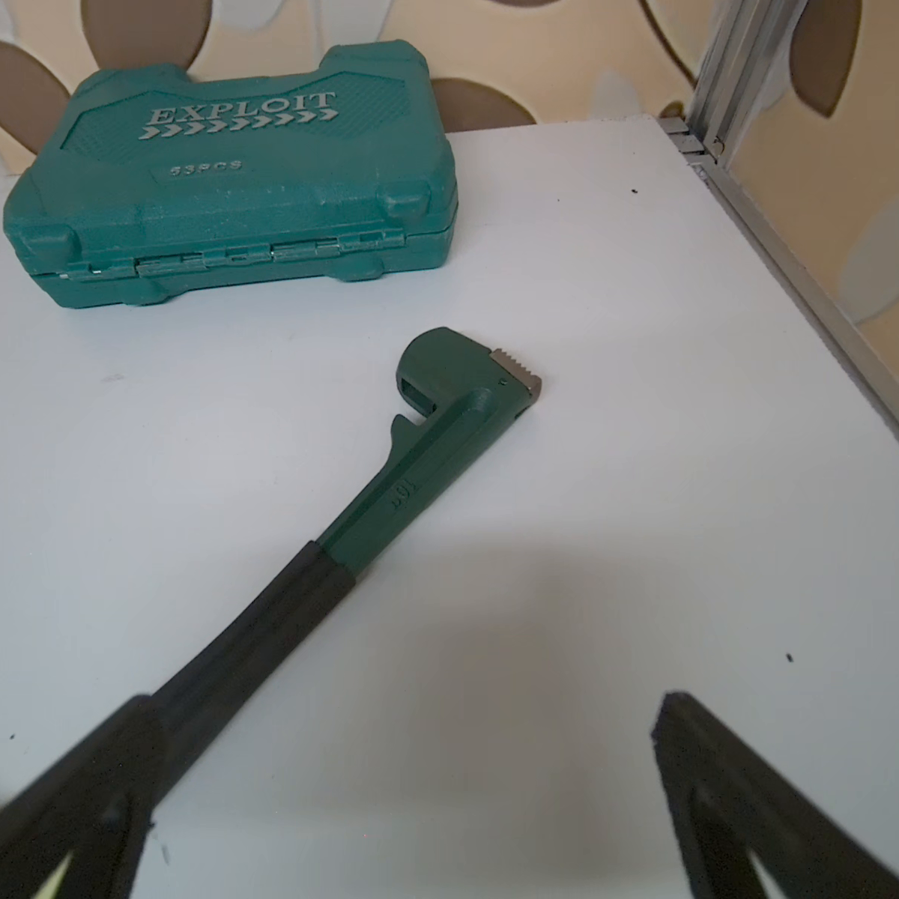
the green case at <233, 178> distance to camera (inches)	11
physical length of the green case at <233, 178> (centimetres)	25
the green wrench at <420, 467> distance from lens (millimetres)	221
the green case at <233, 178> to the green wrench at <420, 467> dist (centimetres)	18
